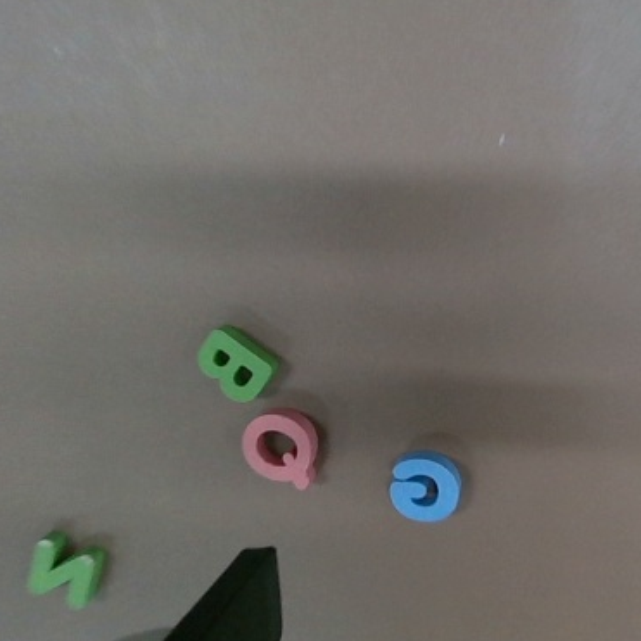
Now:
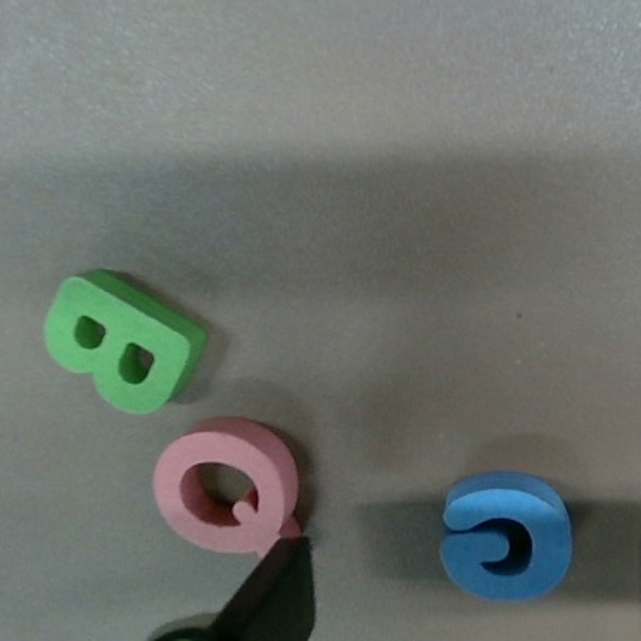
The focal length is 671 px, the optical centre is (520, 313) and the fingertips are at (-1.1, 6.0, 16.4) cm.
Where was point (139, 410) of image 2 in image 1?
[240, 400]
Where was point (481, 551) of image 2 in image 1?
[411, 492]
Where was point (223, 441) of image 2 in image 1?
[282, 420]
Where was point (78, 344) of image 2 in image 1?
[214, 363]
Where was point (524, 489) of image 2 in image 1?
[436, 461]
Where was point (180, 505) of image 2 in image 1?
[255, 452]
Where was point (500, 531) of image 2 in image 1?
[421, 481]
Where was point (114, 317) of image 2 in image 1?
[235, 351]
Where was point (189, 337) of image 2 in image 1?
[271, 365]
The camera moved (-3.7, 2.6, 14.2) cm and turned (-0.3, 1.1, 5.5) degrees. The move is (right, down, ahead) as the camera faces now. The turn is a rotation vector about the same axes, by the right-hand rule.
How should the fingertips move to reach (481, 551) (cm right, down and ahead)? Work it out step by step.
Match in image 1: (411, 492)
Lens distortion: small
With the camera's turn undone = (411, 492) rotated by (0.3, -1.1, -5.5) degrees = (415, 499)
Parallax in x = 415 − 481 = -66 px
Pixels from centre = 415 − 520 = -105 px
Depth = (focal length × move right − pixels from centre × move ahead) / parallax = (671 × (-3.7) − (-105) × 14.2) / (-66) = (-2482.7 − (-1491)) / (-66) = -991.7 / (-66) = 15.0 cm
Right of the camera = (x − centre x) × depth / focal length = (481 − 520) × 15.0 / 671 = -0.9 cm
Down from the camera = (y − centre y) × depth / focal length = (551 − 313) × 15.0 / 671 = 5.3 cm
Offset = (right, down, depth) − fingertips = (-0.9, 5.3, 15.0) − (-1.1, 6.0, 16.4) = (0.2, -0.7, -1.4) cm
Between the fingers? yes
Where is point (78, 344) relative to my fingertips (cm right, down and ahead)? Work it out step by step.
Match in image 1: (214, 363)
Lens distortion: small
With the camera's turn undone = (214, 363) rotated by (0.3, -1.1, -5.5) degrees = (205, 390)
Parallax in x = 205 − 78 = 127 px
Pixels from centre = 205 − 520 = -315 px
Depth = (focal length × move right − pixels from centre × move ahead) / parallax = (671 × (-3.7) − (-315) × 14.2) / 127 = (-2482.7 − (-4473)) / 127 = 1990.3 / 127 = 15.7 cm
Right of the camera ≈ -10.5 cm
Down from the camera ≈ 0.7 cm
Offset = (right, down, depth) − fingertips = (-10.5, 0.7, 15.7) − (-1.1, 6.0, 16.4) = (-9.4, -5.3, -0.7) cm
Between the fingers? no
